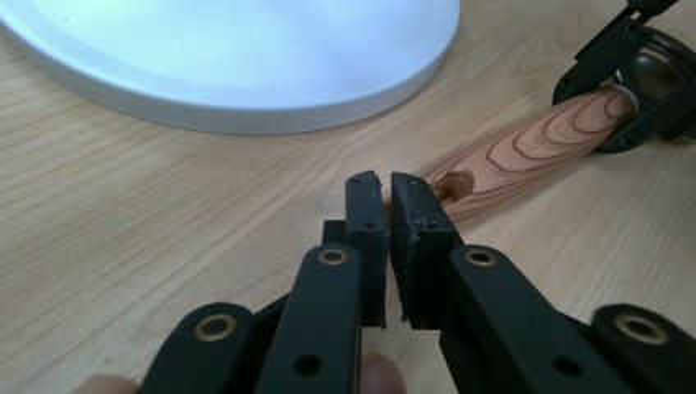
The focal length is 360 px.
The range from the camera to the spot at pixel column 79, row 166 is 10.7 centimeters.
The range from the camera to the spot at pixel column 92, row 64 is 11.2 centimeters.
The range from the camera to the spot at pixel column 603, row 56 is 13.8 centimeters.
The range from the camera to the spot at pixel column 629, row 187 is 14.8 centimeters.
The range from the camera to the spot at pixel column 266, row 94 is 12.1 centimeters.
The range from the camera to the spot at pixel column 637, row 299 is 12.1 centimeters.
